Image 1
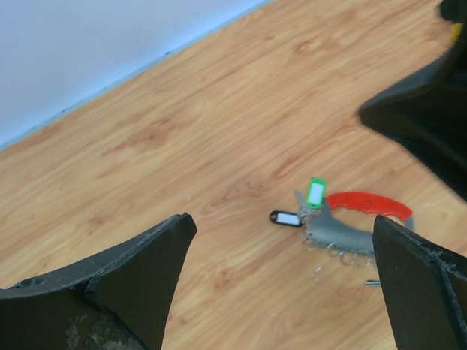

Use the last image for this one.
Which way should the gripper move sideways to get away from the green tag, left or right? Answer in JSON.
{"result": "left"}
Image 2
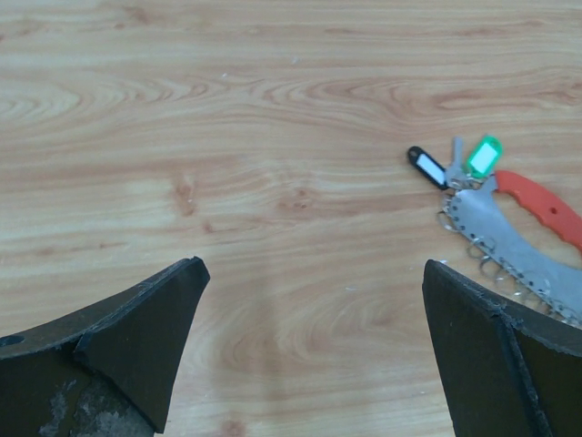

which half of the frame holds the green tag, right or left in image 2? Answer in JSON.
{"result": "right"}
